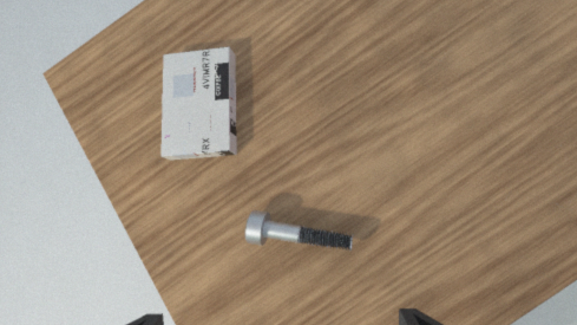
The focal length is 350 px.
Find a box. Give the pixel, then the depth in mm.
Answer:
[198,104], 444 mm

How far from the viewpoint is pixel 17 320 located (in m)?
1.34

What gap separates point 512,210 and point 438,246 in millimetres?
89

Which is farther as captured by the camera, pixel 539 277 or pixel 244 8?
pixel 244 8

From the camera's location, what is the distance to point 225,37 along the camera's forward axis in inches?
18.94

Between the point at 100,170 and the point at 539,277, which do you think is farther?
the point at 100,170

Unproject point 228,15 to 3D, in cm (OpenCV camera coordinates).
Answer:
(-7.9, -19.5, 48.7)

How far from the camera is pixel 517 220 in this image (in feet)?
1.20

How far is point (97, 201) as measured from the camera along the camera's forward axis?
136.3 cm

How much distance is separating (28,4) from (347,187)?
181.4 cm

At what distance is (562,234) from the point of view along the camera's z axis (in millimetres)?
354

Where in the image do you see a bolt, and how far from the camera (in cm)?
(293,233), 38.5 cm

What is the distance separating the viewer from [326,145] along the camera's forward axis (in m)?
0.42

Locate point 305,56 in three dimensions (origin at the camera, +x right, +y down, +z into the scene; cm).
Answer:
(2.2, -13.4, 45.3)

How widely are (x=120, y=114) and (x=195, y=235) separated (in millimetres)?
196

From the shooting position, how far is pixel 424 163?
1.304 ft

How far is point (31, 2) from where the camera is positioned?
1606mm

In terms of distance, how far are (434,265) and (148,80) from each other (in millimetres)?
428
